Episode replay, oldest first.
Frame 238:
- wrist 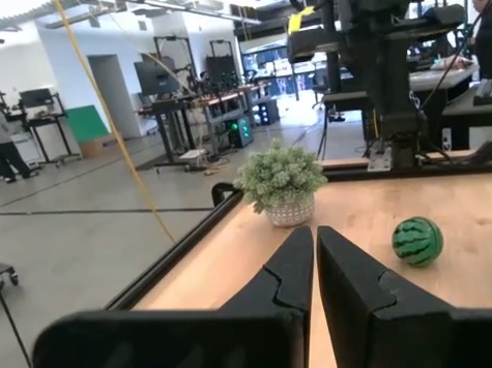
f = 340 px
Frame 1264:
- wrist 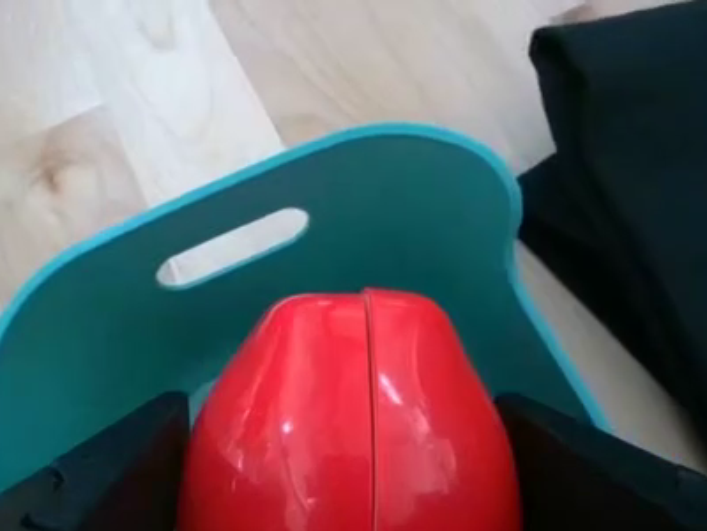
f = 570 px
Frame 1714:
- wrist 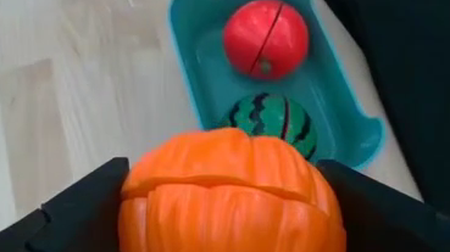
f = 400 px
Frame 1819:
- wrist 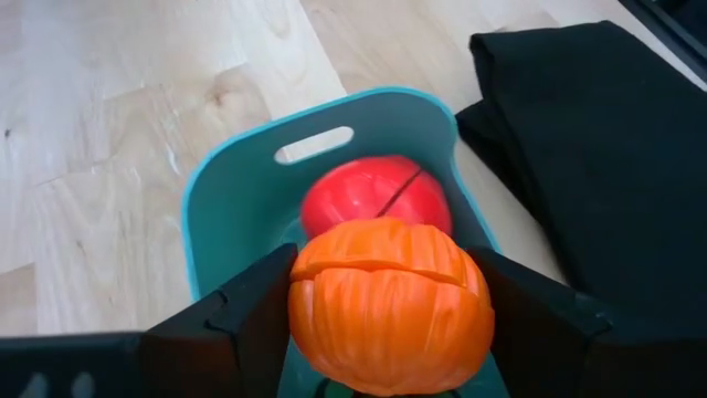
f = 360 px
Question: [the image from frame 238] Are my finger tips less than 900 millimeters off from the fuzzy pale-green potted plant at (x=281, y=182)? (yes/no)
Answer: Yes.

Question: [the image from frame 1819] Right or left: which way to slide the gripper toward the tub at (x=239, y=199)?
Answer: My answer: left.

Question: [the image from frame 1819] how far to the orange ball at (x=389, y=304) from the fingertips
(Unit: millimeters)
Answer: Around 35 millimeters to the orange ball at (x=389, y=304).

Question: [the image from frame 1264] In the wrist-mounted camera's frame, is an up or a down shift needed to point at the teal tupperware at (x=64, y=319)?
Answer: Go up.

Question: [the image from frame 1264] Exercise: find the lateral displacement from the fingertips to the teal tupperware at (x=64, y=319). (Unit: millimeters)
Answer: Should be 54 millimeters left.

